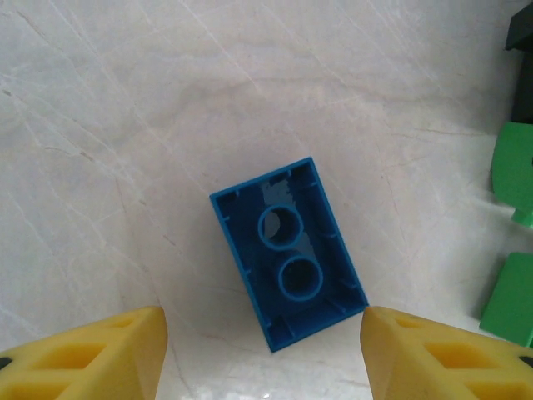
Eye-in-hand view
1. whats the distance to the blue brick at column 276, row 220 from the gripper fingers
3.5 centimetres
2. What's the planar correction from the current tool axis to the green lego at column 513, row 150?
right by 9.2 centimetres, then up by 3.7 centimetres
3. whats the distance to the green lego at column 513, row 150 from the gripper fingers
10.9 centimetres
